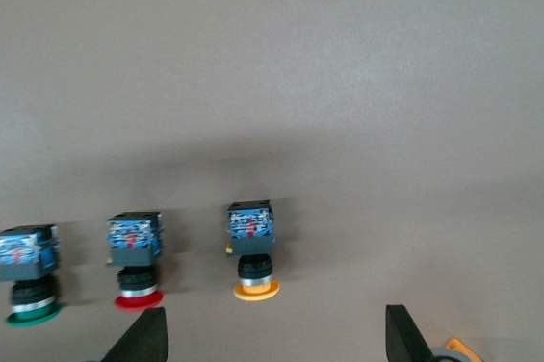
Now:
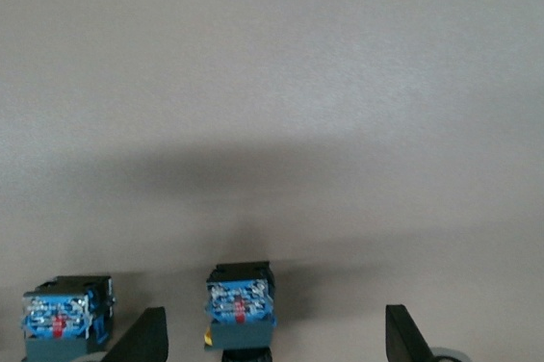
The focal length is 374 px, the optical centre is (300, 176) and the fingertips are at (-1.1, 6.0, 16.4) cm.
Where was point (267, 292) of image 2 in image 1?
[268, 217]
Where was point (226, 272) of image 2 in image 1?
[240, 205]
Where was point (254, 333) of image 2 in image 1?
[260, 244]
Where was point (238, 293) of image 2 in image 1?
[249, 217]
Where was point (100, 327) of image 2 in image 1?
[156, 244]
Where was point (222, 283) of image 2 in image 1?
[238, 210]
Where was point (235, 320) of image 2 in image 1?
[247, 235]
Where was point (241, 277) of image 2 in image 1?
[250, 207]
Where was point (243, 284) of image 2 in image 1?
[252, 211]
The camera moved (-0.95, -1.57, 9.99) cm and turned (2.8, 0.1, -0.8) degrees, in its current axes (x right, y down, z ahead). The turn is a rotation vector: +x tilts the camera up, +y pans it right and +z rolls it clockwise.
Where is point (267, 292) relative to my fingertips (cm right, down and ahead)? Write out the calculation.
In image 1: (268, 217)
Lens distortion: small
Without the rotation = (268, 217) rotated by (-2.8, -0.1, 0.8) degrees = (266, 235)
Parallax in y = 235 − 292 = -57 px
Pixels from centre = 235 − 176 = 59 px
Depth = (focal length × move down − pixels from centre × move ahead) ÷ parallax = (374 × (-1.57) − 59 × 9.99) ÷ (-57) = (-587.18 − 589.41) ÷ (-57) = -1176.59 ÷ (-57) = 20.6 cm
Right of the camera = (x − centre x) × depth ÷ focal length = (267 − 300) × 20.6 ÷ 374 = -1.8 cm
Down from the camera = (y − centre y) × depth ÷ focal length = (292 − 176) × 20.6 ÷ 374 = 6.4 cm
From the fingertips = (right, down, depth) − fingertips = (-1.8, 6.4, 20.6) − (-1.1, 6.0, 16.4) = (-0.7, 0.4, 4.2) cm
Between the fingers? no
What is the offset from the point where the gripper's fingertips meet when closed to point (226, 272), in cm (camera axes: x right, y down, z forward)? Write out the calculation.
In image 1: (240, 205)
Lens distortion: small
Without the rotation = (240, 205) rotated by (-2.8, -0.1, 0.8) degrees = (239, 223)
Parallax in y = 223 − 272 = -49 px
Pixels from centre = 223 − 176 = 47 px
Depth = (focal length × move down − pixels from centre × move ahead) ÷ parallax = (374 × (-1.57) − 47 × 9.99) ÷ (-49) = (-587.18 − 469.53) ÷ (-49) = -1056.71 ÷ (-49) = 21.6 cm
Right of the camera = (x − centre x) × depth ÷ focal length = (226 − 300) × 21.6 ÷ 374 = -4.3 cm
Down from the camera = (y − centre y) × depth ÷ focal length = (272 − 176) × 21.6 ÷ 374 = 5.5 cm
From the fingertips = (right, down, depth) − fingertips = (-4.3, 5.5, 21.6) − (-1.1, 6.0, 16.4) = (-3.2, -0.5, 5.2) cm
Between the fingers? no
